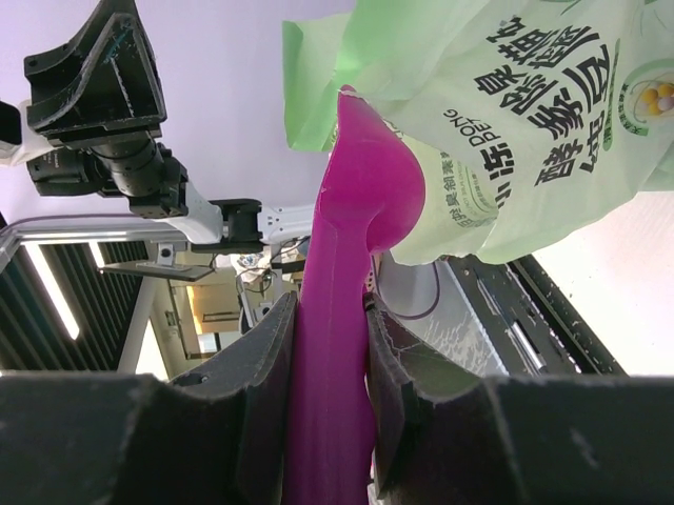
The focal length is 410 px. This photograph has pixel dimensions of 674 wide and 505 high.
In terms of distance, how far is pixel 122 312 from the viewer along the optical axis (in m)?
4.490

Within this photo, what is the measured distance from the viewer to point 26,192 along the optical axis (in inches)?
36.26

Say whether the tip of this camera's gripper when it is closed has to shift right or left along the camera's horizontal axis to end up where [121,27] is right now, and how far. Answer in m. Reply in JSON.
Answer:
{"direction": "left", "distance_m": 0.158}

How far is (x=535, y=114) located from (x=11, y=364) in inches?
139.88

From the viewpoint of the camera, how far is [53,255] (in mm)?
3316

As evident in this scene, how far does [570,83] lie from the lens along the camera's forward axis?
19.7 centimetres

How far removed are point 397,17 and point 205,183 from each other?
816mm

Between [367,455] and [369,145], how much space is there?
11.8 cm

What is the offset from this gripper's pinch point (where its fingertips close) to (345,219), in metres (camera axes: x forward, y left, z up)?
(0.007, -0.005, 0.030)

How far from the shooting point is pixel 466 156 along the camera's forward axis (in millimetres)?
188

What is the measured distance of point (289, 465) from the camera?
0.099 meters

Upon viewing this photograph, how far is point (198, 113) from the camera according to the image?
2.806 ft

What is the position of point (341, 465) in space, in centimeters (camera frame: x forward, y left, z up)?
(9.9, -0.1, -5.1)

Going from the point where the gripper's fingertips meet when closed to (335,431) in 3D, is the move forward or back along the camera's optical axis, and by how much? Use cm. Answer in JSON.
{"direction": "back", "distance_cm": 4.8}

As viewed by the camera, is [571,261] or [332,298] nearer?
[332,298]

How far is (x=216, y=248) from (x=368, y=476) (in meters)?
0.652

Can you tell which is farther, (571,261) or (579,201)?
(571,261)

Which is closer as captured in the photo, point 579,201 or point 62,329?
point 579,201

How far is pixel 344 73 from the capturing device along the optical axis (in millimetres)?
244

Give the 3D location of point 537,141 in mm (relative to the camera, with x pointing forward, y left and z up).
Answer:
(189, -93, 52)

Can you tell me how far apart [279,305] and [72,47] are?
331 mm

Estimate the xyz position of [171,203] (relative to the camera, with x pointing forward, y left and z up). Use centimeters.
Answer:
(49.4, 20.0, 6.1)

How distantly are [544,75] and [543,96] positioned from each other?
14 mm

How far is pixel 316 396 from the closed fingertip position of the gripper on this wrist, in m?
0.047

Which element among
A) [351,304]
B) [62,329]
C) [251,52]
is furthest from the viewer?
[62,329]

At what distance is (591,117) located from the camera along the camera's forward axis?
0.651 feet

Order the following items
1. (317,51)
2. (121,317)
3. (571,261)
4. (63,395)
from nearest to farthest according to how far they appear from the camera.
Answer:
1. (63,395)
2. (317,51)
3. (571,261)
4. (121,317)
